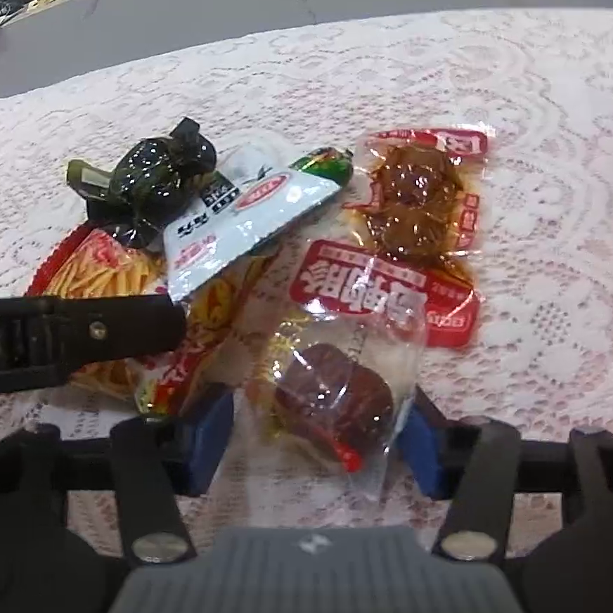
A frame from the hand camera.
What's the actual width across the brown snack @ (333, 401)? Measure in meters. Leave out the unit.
0.032
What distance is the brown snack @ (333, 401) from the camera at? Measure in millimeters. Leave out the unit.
134
